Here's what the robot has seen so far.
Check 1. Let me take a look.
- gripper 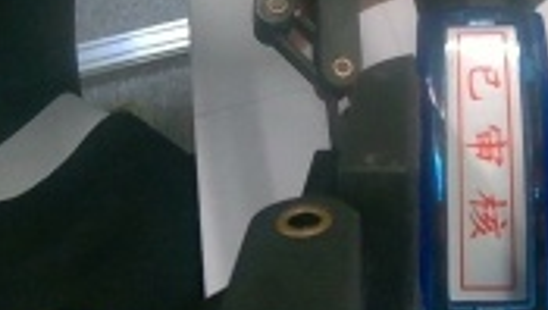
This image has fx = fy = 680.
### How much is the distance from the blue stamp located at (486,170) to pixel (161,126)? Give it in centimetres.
128.8 cm

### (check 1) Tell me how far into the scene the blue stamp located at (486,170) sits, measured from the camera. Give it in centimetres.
8.5 cm

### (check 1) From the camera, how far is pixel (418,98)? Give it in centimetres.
9.0 cm

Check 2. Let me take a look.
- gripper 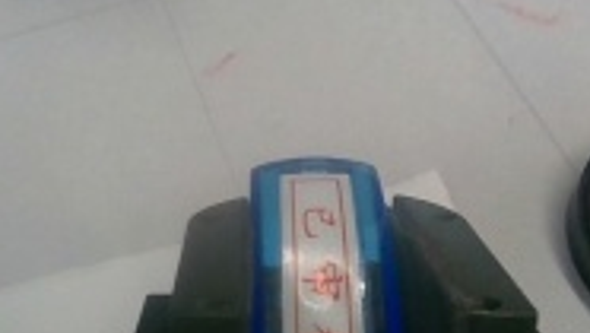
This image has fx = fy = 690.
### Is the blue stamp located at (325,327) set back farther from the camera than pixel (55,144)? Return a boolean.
false

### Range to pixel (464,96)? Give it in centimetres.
21.6 cm

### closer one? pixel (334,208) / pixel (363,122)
pixel (334,208)

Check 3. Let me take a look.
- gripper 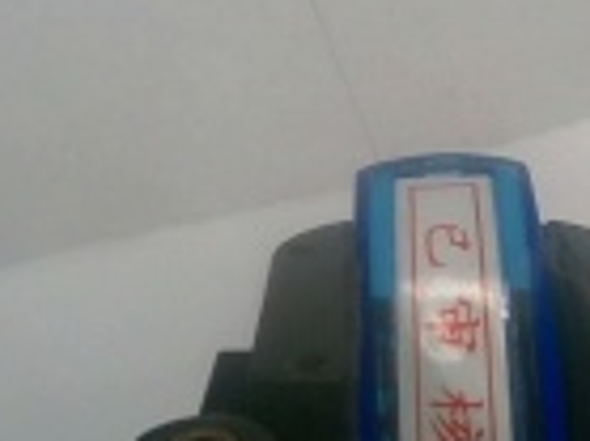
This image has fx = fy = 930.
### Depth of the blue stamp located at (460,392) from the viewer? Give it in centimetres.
8.3 cm

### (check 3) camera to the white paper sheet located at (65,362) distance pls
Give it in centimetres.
15.2 cm

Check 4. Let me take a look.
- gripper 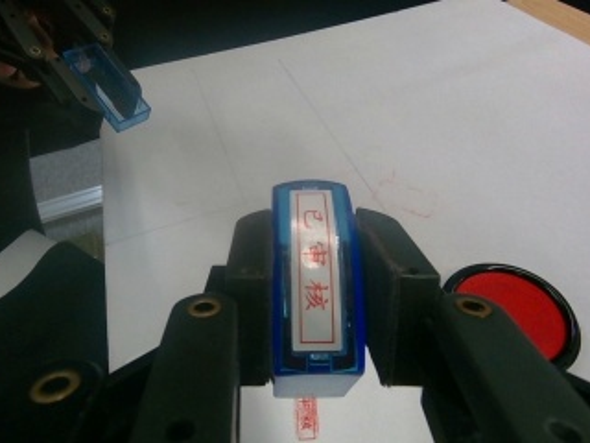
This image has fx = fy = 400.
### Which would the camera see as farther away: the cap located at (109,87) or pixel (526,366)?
the cap located at (109,87)

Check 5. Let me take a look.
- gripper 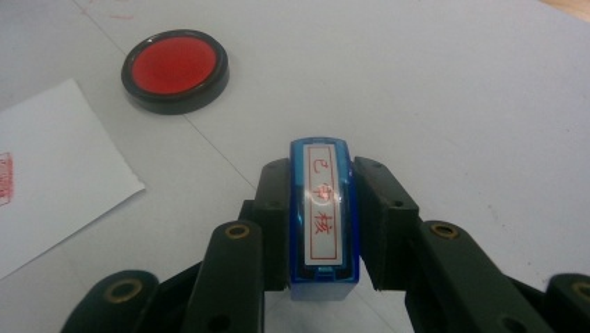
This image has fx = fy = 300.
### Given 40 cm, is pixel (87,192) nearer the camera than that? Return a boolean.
true

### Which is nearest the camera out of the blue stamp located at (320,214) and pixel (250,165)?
the blue stamp located at (320,214)

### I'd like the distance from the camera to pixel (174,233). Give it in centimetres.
15.3 cm

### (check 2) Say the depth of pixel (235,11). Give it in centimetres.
23.9 cm

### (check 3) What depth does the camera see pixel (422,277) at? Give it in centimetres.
9.0 cm

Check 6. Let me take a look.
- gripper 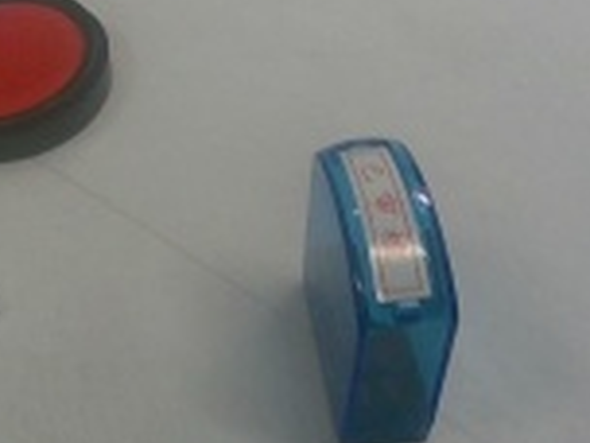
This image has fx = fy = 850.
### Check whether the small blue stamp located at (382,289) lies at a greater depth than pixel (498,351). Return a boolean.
false

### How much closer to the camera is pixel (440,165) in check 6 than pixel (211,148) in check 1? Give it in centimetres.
8.4 cm

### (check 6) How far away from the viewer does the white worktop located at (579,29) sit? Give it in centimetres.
28.9 cm

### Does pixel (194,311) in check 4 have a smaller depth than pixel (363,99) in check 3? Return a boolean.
true

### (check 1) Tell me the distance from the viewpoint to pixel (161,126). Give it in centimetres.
135.2 cm

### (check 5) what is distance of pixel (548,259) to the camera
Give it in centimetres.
14.9 cm

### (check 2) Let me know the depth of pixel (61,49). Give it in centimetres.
23.1 cm

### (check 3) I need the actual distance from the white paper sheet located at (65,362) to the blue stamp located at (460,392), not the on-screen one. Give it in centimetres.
8.7 cm

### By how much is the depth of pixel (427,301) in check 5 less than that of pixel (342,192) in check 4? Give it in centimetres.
3.3 cm

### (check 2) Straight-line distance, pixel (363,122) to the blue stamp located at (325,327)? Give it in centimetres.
13.2 cm

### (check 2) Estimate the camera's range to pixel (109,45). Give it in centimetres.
23.2 cm

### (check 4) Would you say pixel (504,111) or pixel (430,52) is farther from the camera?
pixel (430,52)

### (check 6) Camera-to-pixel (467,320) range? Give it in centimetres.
21.9 cm

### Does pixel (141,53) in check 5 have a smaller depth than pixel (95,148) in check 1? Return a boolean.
true

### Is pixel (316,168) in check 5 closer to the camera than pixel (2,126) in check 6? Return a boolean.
true

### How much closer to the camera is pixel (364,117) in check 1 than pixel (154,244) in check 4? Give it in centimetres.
19.8 cm

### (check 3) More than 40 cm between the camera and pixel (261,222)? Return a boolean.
false

